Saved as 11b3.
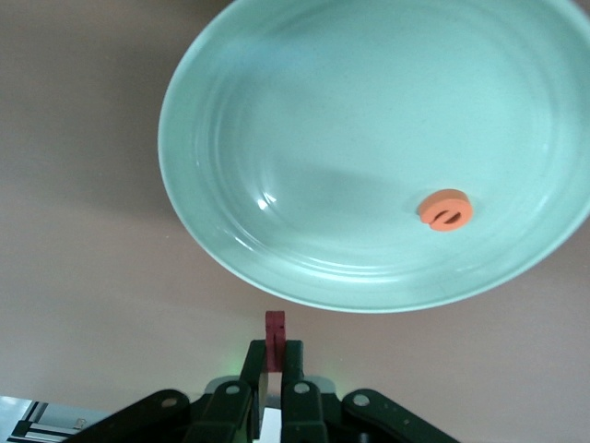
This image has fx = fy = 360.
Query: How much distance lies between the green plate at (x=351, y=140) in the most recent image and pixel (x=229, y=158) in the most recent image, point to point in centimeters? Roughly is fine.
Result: 6
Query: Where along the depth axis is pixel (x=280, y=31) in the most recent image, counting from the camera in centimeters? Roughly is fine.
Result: 14
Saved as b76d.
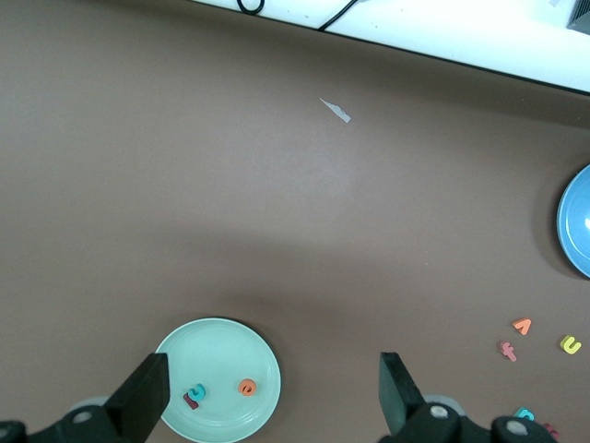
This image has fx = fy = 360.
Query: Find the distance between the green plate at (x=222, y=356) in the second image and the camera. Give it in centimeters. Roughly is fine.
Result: 55
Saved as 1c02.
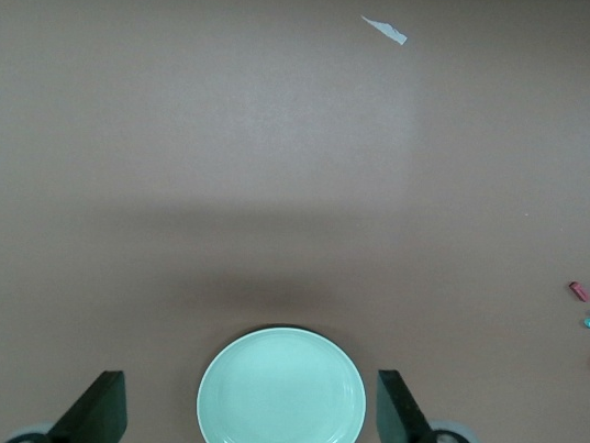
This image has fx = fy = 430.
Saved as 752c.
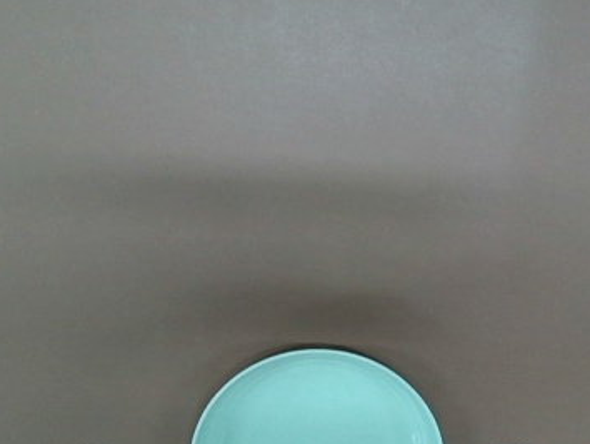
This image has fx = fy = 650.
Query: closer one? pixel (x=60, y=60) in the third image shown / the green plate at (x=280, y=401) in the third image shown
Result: pixel (x=60, y=60) in the third image shown
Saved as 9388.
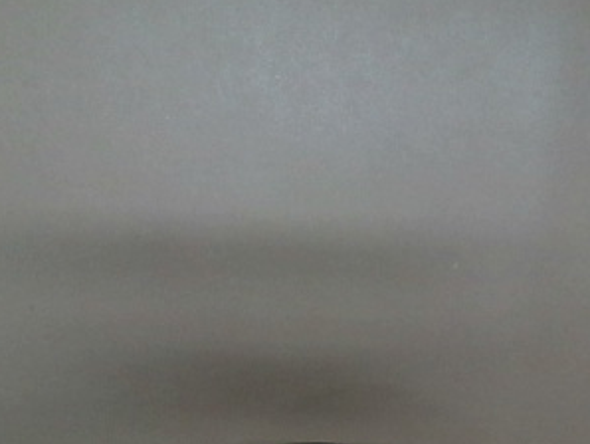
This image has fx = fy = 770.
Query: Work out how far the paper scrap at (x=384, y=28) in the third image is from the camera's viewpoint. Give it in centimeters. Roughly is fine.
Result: 47
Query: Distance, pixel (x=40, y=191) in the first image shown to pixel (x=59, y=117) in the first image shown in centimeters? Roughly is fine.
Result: 7
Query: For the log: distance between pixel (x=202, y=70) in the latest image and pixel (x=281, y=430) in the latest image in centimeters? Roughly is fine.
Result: 24
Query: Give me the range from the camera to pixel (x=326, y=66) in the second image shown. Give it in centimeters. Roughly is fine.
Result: 52
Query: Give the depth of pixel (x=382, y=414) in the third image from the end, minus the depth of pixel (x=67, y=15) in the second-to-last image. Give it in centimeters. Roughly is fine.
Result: -33
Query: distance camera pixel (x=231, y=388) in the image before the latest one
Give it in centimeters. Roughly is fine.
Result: 50
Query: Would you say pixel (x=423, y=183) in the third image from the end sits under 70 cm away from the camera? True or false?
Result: True
